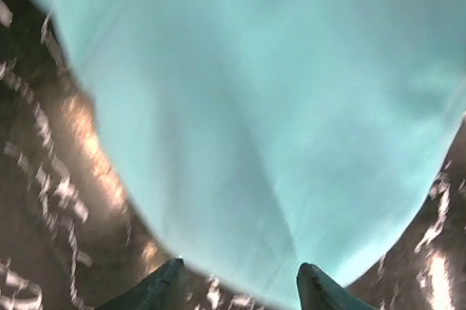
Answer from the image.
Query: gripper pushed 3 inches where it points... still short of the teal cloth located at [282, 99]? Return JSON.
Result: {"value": true}
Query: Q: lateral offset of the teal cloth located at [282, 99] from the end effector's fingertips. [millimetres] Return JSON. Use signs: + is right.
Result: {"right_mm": 18}
